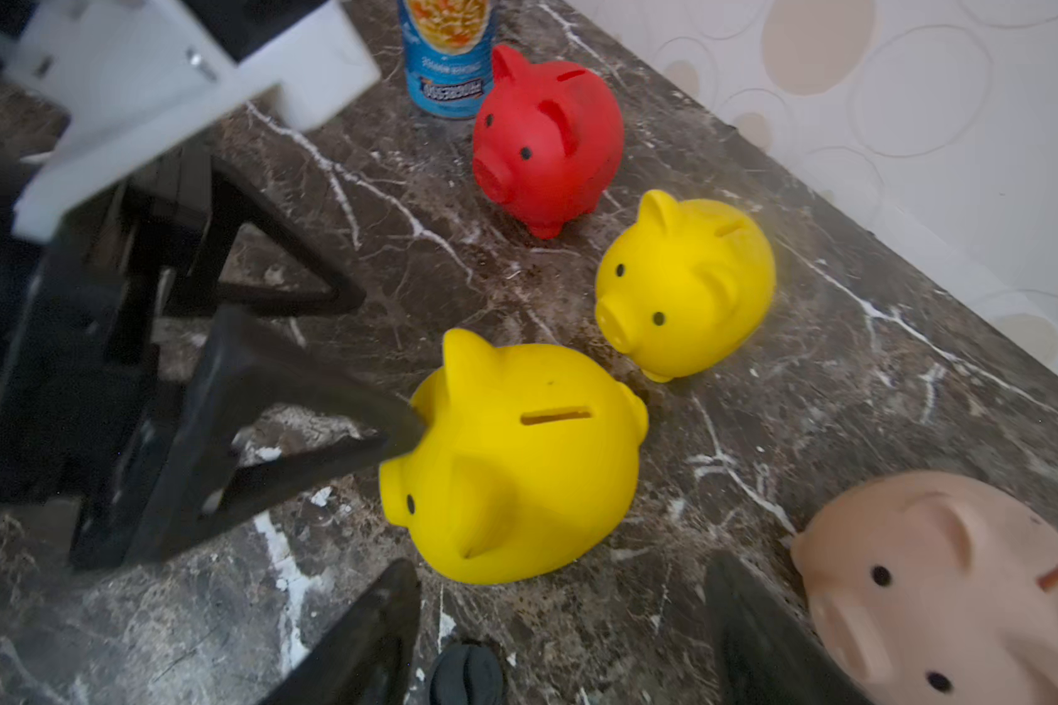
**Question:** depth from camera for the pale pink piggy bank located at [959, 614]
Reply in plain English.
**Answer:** The depth is 16.8 cm.

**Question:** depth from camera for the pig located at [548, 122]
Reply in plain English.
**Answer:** The depth is 27.3 cm.

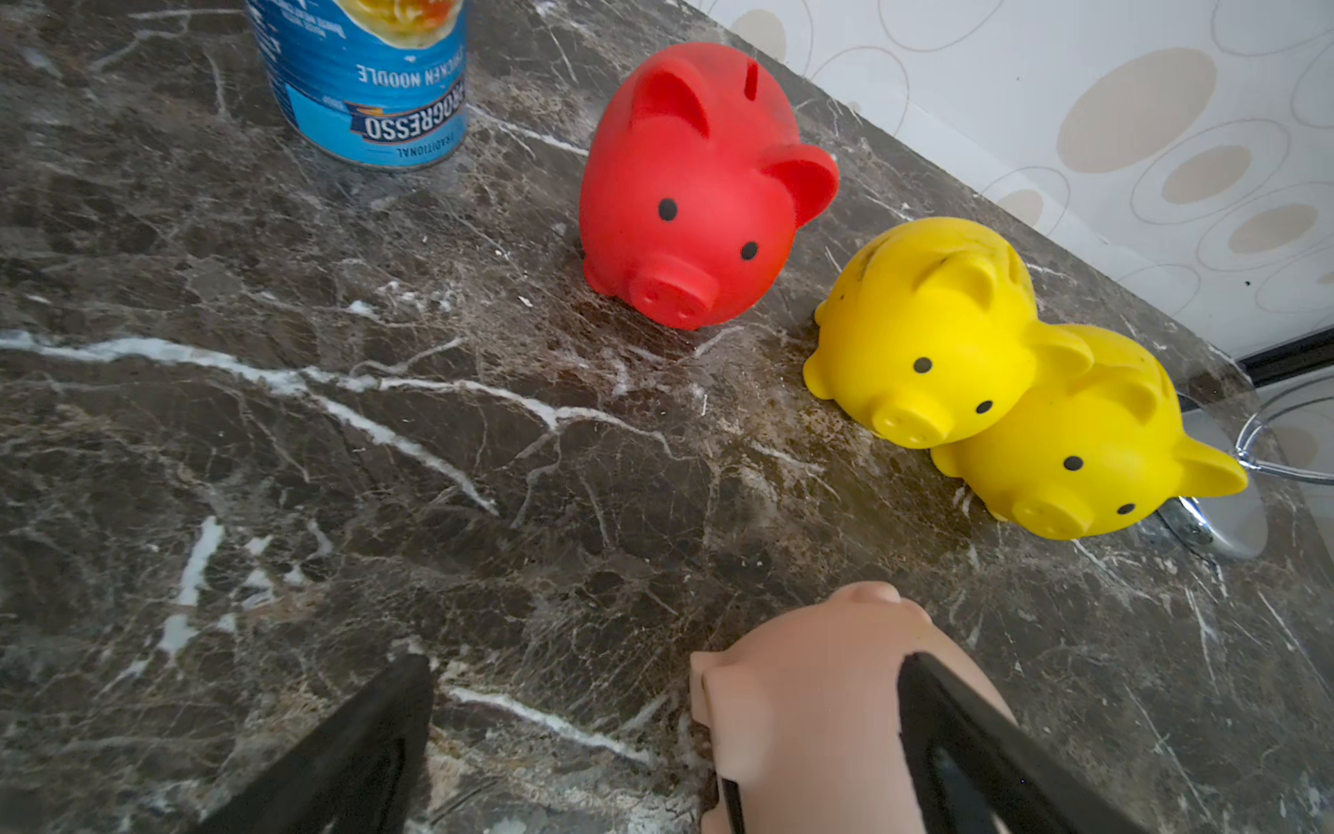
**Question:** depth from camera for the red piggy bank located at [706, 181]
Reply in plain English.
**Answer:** The depth is 17.3 cm.

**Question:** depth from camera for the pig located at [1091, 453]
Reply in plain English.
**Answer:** The depth is 22.7 cm.

